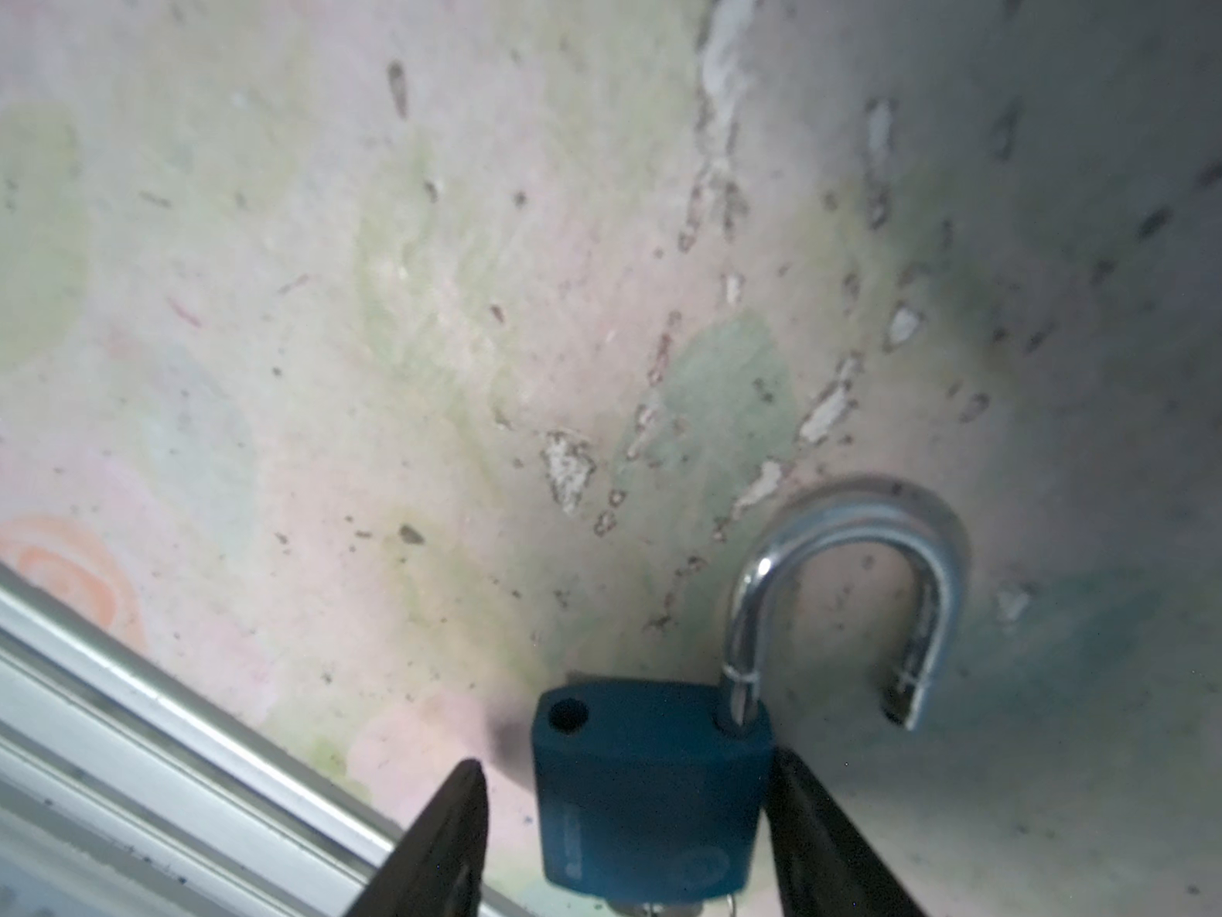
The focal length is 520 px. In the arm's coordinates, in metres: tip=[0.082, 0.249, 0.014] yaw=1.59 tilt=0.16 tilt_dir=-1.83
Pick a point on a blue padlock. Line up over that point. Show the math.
Blue padlock: at (646, 802)
Spot straight below the gripper: (613, 785)
Error right in the picture ~ 0.007 m
Error up in the picture ~ 0.009 m, after correcting for the viewing angle (in raw pixels, the point is below the landing spot)
Picture right, in the arm's axes = (cos(yaw), sin(yaw)) = (cos(1.59), sin(1.59)) = (-0.019, 1.000)
Picture up, in the arm's axes = (-sin(yaw), cos(yaw)) = (-1.000, -0.019)
Move = error right * picture right + error up * picture up = 0.007 * (-0.019, 1.000) + 0.009 * (-1.000, -0.019) = (-0.009, 0.007) m
Goal = tip + move = (0.082, 0.249) + (-0.009, 0.007) = (0.073, 0.256) m
Distance to move = sqrt((-0.009)**2 + 0.007**2) = 0.011 m
Lined up to begin with (within 0.02 m)? 0.011 < 0.02, so yes
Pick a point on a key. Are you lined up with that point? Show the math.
Key: at (647, 901)
Spot straight below the gripper: (613, 785)
Error right in the picture ~ 0.008 m
Error up in the picture ~ -0.012 m
Picture right, in the arm's axes = (cos(yaw), sin(yaw)) = (cos(1.59), sin(1.59)) = (-0.019, 1.000)
Picture up, in the arm's axes = (-sin(yaw), cos(yaw)) = (-1.000, -0.019)
Move = error right * picture right + error up * picture up = 0.008 * (-0.019, 1.000) + (-0.012) * (-1.000, -0.019) = (0.012, 0.008) m
Goal = tip + move = (0.082, 0.249) + (0.012, 0.008) = (0.094, 0.257) m
Distance to move = sqrt(0.012**2 + 0.008**2) = 0.014 m
Lined up (within 0.02 m)? 0.014 < 0.02, so yes
